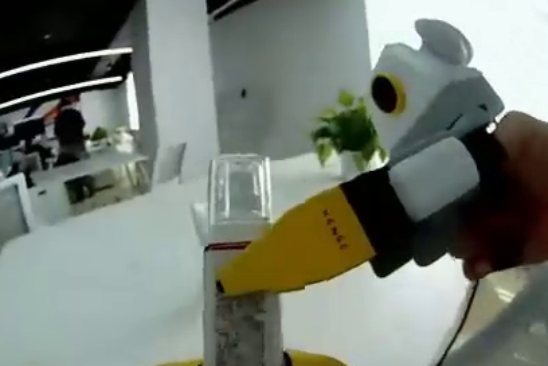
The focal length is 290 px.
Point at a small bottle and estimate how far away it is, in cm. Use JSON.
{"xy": [242, 365], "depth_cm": 8.6}
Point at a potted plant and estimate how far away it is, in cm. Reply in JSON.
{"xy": [345, 131], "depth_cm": 103.3}
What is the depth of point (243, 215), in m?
0.104
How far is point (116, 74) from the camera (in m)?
4.878
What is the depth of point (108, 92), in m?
4.941
